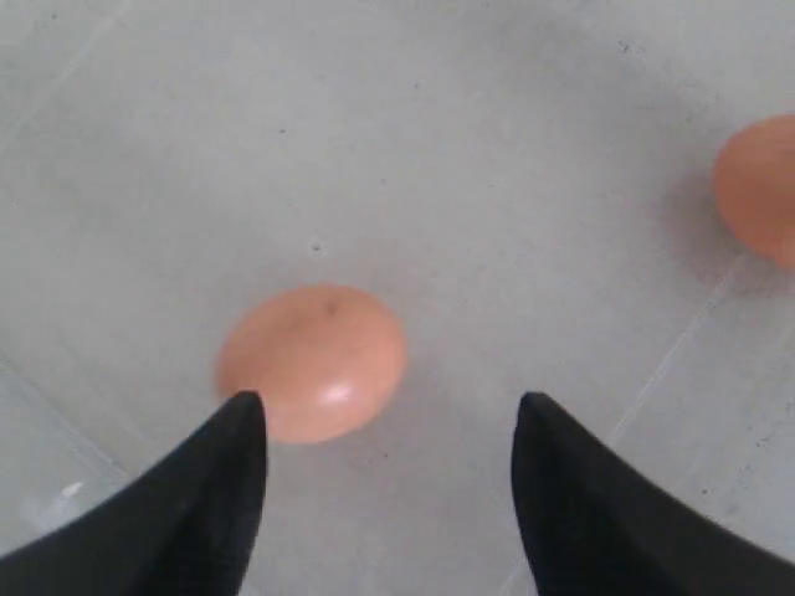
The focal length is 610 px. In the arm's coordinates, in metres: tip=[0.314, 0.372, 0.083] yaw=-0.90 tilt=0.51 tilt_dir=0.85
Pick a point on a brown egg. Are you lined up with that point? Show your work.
Brown egg: at (754, 167)
Going straight down, the gripper lands at: (413, 407)
Error right in the picture: about 0.098 m
Error up in the picture: about 0.072 m
Picture right, in the arm's axes = (cos(yaw), sin(yaw)) = (cos(-0.90), sin(-0.90)) = (0.622, -0.783)
Picture up, in the arm's axes = (-sin(yaw), cos(yaw)) = (0.783, 0.622)
Move = error right * picture right + error up * picture up = 0.098 * (0.622, -0.783) + 0.072 * (0.783, 0.622) = (0.117, -0.032) m
Target = tip + move = (0.314, 0.372) + (0.117, -0.032) = (0.431, 0.340) m
Distance to move = sqrt(0.117^2 + (-0.032)^2) = 0.121 m
Lined up (within 0.02 m)? 0.121 >= 0.02, so no
